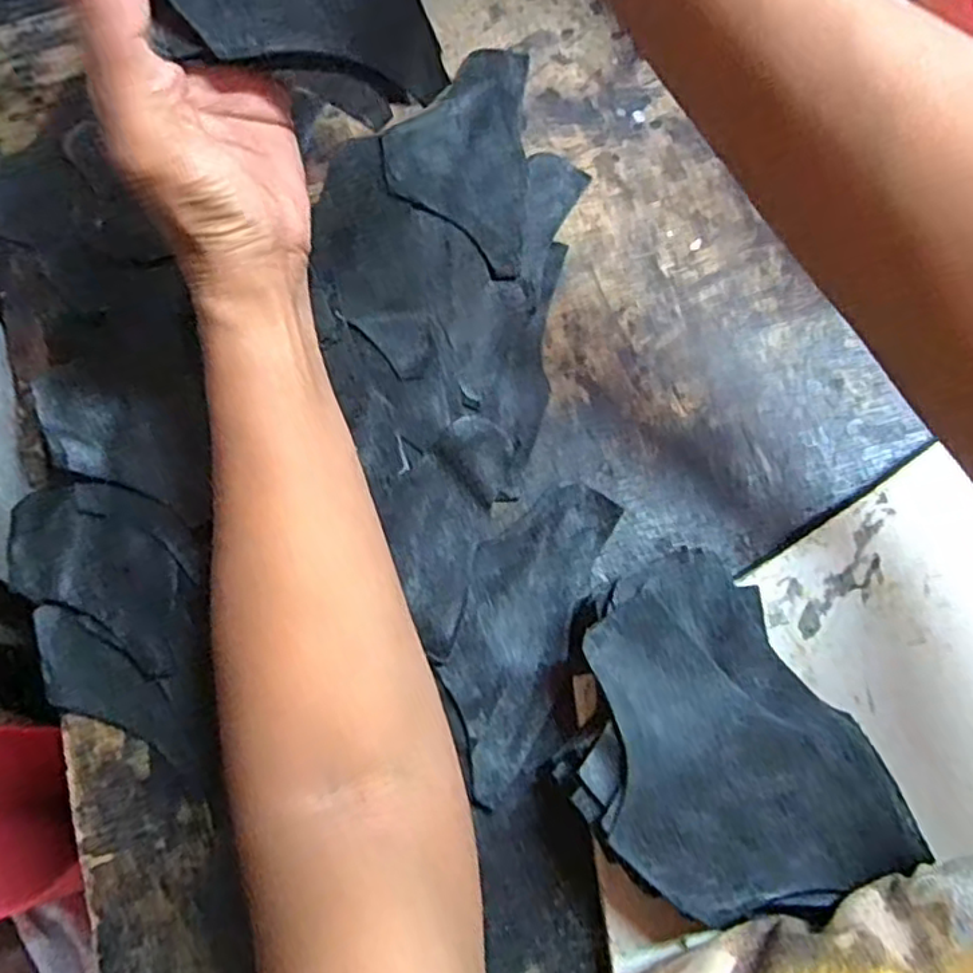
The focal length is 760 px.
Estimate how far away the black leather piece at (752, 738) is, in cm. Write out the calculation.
Edges: (626, 579), (812, 912)
Physical size ≈ 14.6 cm
Size in pixels = √((812 − 626)² + (912 − 579)²) = 381 px
Depth = focal length × physical size ÷ size in pixels = 760 × 14.6 ÷ 381 = 29.1 cm
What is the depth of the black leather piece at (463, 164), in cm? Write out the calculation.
Edges: (499, 50), (496, 280)
Physical size ≈ 13.0 cm
Size in pixels = √((499 − 496)² + (280 − 50)²) = 230 px
Depth = focal length × physical size ÷ size in pixels = 760 × 13.0 ÷ 230 = 43.0 cm
